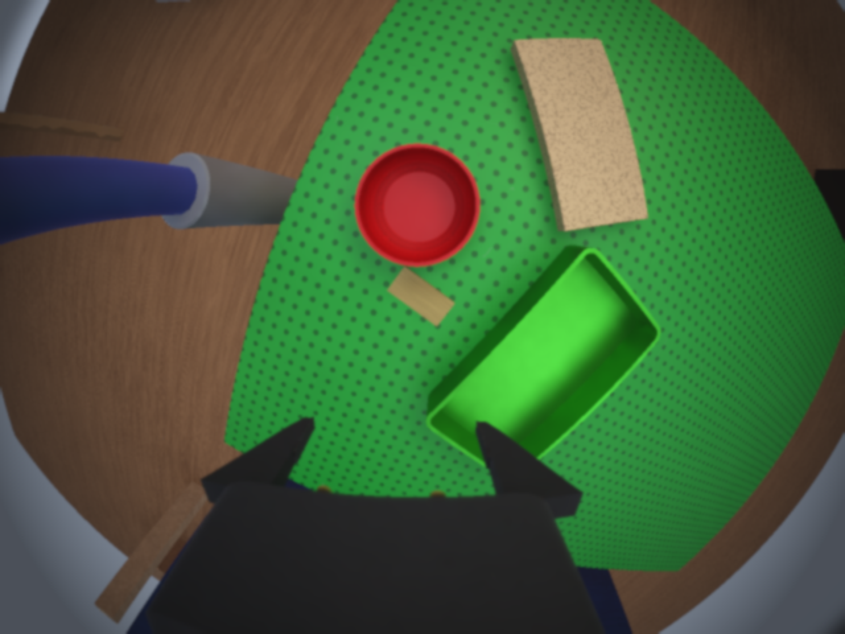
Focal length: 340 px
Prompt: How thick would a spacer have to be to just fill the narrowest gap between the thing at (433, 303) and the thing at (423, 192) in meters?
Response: 0.017

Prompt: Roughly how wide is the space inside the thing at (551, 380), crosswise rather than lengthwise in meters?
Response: 0.121

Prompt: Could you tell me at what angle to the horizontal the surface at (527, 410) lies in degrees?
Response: 0

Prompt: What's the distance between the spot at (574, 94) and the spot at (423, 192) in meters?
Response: 0.181

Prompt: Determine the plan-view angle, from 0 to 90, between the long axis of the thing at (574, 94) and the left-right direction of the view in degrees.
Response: 77

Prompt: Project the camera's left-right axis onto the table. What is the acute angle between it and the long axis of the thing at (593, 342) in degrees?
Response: 50

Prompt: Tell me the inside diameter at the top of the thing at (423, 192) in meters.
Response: 0.100

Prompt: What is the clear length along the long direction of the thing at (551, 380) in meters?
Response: 0.222

